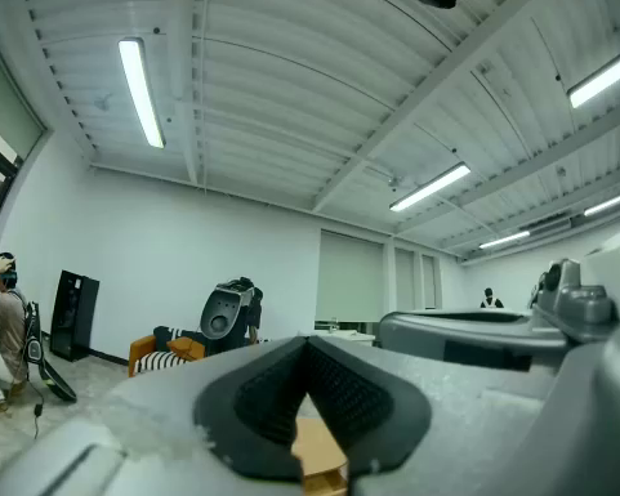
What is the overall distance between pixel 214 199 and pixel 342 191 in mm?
1889

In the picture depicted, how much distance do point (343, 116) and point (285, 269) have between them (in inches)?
82.23

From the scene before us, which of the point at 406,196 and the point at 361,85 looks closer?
the point at 361,85

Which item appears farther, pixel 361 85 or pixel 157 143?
pixel 157 143

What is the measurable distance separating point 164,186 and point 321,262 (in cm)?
272.8

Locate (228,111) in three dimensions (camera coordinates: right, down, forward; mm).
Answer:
(-771, -1317, 1521)

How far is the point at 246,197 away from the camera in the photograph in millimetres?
2700

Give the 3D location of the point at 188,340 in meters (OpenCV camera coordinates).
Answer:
(-1.390, 1.101, 1.907)

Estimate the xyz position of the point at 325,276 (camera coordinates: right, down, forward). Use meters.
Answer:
(0.254, 0.465, 3.145)

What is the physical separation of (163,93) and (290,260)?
2.577 meters

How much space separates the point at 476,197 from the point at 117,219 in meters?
4.934

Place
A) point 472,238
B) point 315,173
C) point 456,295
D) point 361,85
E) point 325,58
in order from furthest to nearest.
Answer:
point 456,295, point 472,238, point 315,173, point 361,85, point 325,58

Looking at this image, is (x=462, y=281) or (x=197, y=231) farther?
(x=462, y=281)

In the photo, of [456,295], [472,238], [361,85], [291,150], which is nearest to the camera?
[361,85]

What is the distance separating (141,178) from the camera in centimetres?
219.4

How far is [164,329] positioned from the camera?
1.934 m

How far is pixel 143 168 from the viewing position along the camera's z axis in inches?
83.40

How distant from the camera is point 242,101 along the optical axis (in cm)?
142.2

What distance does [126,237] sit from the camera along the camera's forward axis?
77.80 inches

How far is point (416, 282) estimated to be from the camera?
387.9 cm

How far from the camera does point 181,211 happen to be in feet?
7.789

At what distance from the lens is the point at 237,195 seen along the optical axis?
263.4 cm

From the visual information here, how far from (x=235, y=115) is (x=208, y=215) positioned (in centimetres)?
148.8
